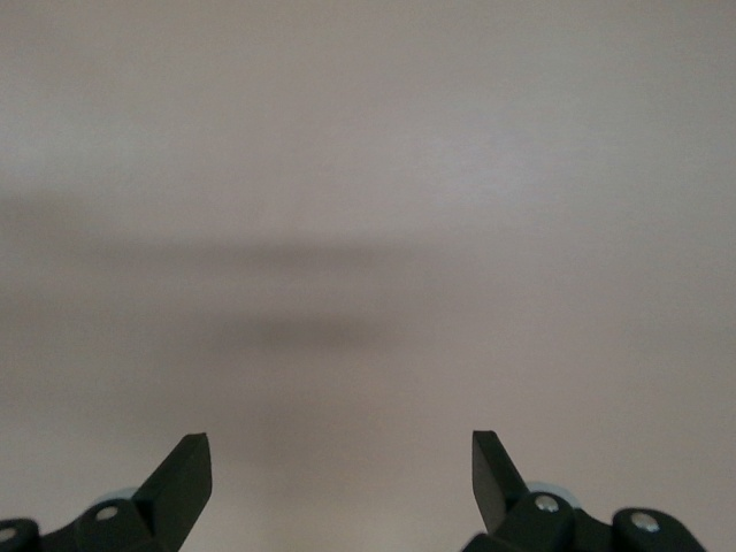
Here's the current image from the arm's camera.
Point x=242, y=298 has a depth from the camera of 0.539 m.
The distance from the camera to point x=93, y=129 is 0.515 m.
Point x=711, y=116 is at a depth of 0.456 m.
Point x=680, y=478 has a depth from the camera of 0.527 m.
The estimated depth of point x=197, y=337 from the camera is 0.552 m.
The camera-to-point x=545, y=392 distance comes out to 0.524 m.
